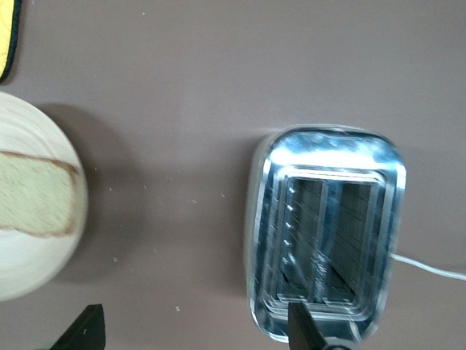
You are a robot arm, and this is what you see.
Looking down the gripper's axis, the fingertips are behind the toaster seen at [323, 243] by 0.18 m.
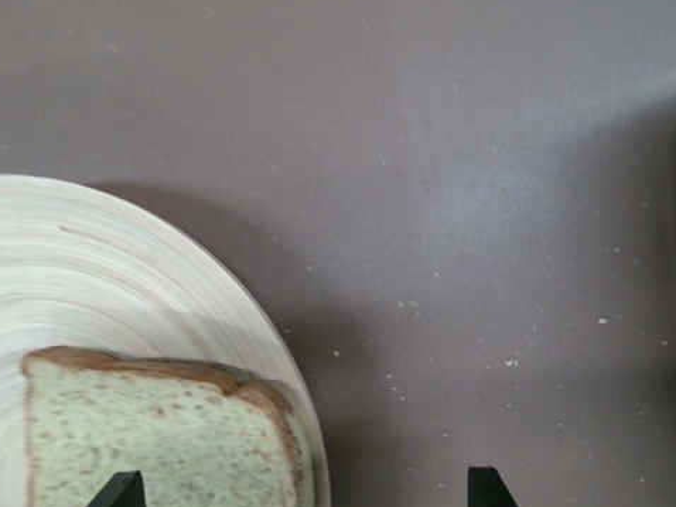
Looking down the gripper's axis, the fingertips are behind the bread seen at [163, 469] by 0.07 m.
